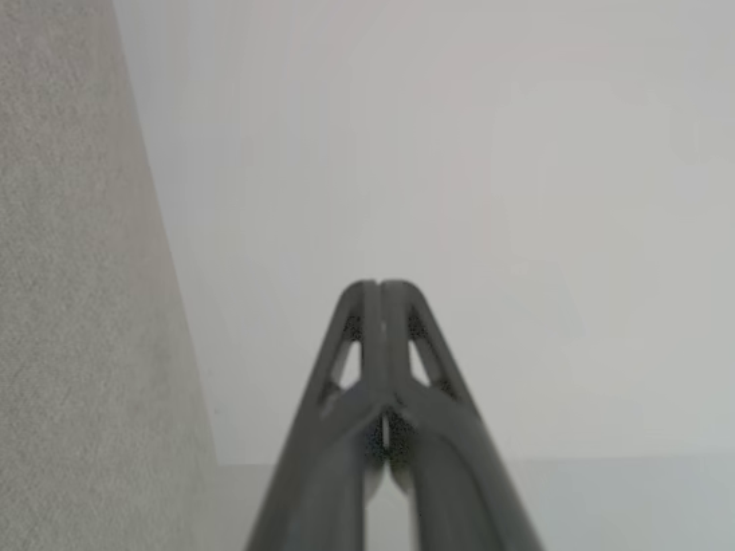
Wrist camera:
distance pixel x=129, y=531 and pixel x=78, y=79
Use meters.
0.238 meters
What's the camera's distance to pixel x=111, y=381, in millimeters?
347 millimeters
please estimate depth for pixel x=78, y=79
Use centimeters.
31.0 centimeters
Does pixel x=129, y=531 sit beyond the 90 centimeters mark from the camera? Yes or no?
no
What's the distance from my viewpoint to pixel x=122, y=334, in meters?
0.361 meters
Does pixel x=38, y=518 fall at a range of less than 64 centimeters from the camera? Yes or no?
yes
